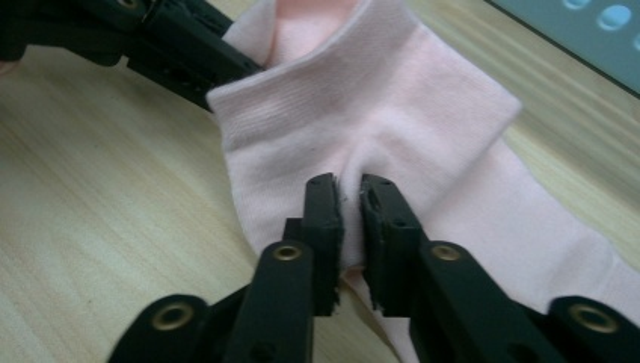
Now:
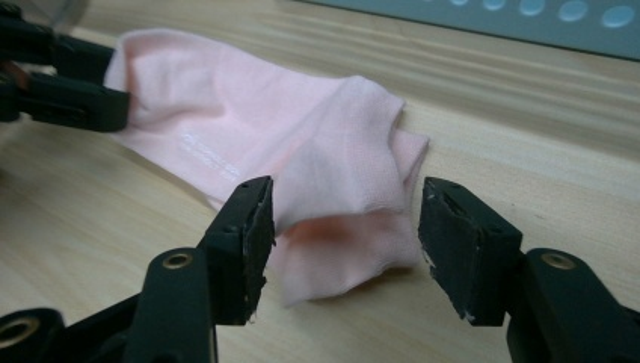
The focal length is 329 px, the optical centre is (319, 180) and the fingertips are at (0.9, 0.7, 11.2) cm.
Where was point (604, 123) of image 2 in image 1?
out of view
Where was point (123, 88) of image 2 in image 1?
[261, 59]
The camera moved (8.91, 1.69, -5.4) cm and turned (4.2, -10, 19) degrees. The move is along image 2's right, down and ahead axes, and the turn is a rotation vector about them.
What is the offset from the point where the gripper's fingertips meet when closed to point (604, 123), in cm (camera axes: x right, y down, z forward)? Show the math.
Same point in image 1: out of view, so can't triangulate
Estimated depth ≈ 13.6 cm
Right of the camera = (x − centre x) × depth / focal length = (604 − 319) × 13.6 / 329 = 11.8 cm
Down from the camera = (y − centre y) × depth / focal length = (123 − 180) × 13.6 / 329 = -2.4 cm
Offset = (right, down, depth) − fingertips = (11.8, -2.4, 13.6) − (0.9, 0.7, 11.2) = (10.9, -3.1, 2.4) cm
Between the fingers? no
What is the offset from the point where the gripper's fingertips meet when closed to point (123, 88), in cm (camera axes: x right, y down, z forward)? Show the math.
Same point in image 1: (261, 59)
Lens distortion: small
Without the rotation = (261, 59) rotated by (-4.2, 10, -19) degrees = (288, 103)
Disparity in x = 288 − 123 = 165 px
Pixels from centre = 288 − 319 = -31 px
Depth = (focal length × move right − pixels from centre × move ahead) / disparity = (329 × 8.91 − (-31) × (-5.4)) / 165 = (2931.39 − 167.4) / 165 = 2763.99 / 165 = 16.8 cm
Right of the camera ≈ -10.2 cm
Down from the camera ≈ -4.7 cm
Offset = (right, down, depth) − fingertips = (-10.2, -4.7, 16.8) − (0.9, 0.7, 11.2) = (-11.1, -5.4, 5.6) cm
Between the fingers? no
